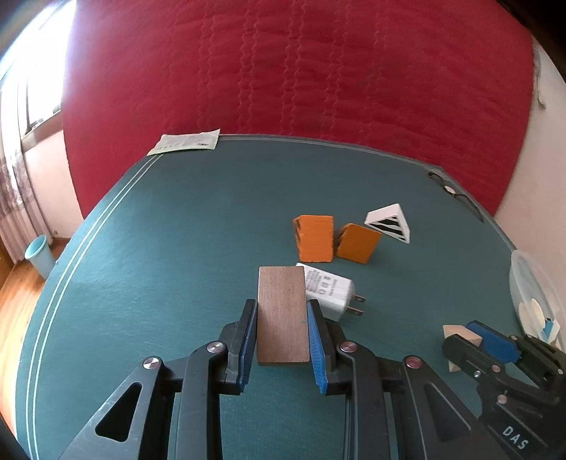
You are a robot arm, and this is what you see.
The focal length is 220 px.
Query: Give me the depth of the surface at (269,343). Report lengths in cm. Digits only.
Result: 10.4
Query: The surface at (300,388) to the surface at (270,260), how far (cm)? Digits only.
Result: 10.6
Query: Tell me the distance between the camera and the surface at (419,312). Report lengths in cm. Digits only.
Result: 15.8
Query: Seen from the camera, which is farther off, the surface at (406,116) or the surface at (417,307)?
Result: surface at (406,116)
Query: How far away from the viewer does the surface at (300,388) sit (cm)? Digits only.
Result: 11.3
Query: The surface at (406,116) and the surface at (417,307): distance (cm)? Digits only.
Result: 51.2
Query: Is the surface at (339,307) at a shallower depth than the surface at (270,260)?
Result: yes
